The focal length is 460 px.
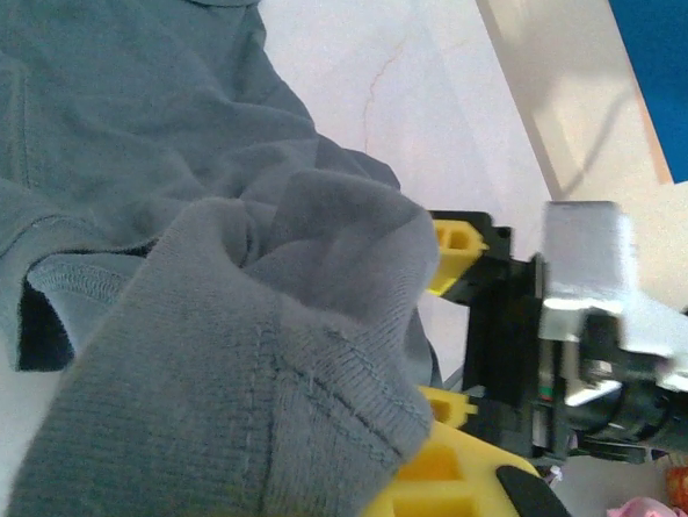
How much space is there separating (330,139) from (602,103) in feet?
1.481

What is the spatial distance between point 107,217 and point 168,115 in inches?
3.40

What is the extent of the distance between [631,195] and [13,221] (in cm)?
69.8

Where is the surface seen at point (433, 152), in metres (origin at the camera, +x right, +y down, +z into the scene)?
(0.096, -0.113, 0.487)

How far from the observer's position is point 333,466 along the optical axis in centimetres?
6.6

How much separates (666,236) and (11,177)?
72.4cm

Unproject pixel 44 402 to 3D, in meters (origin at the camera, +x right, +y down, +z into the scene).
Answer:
(-0.158, 0.076, 0.241)

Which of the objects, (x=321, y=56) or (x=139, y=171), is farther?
(x=321, y=56)

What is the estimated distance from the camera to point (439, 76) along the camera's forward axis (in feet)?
1.710

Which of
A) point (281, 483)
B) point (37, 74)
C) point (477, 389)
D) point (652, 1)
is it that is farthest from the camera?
point (652, 1)

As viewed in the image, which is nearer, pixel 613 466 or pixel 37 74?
pixel 37 74

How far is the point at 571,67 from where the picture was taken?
61.7 cm

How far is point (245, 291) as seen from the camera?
8.2 centimetres

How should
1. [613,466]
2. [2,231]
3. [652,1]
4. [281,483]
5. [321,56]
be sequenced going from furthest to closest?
1. [613,466]
2. [652,1]
3. [321,56]
4. [2,231]
5. [281,483]

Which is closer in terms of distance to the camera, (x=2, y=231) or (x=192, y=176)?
(x=2, y=231)

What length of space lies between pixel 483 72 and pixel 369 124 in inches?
9.60

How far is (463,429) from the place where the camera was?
0.185 metres

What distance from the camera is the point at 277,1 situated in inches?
15.40

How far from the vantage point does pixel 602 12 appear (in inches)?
22.41

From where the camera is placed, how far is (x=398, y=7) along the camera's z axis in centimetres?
49.7

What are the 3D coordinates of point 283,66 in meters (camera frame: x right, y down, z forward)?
(-0.051, -0.162, 0.383)

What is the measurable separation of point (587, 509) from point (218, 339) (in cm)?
63.2

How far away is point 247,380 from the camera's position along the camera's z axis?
0.067m
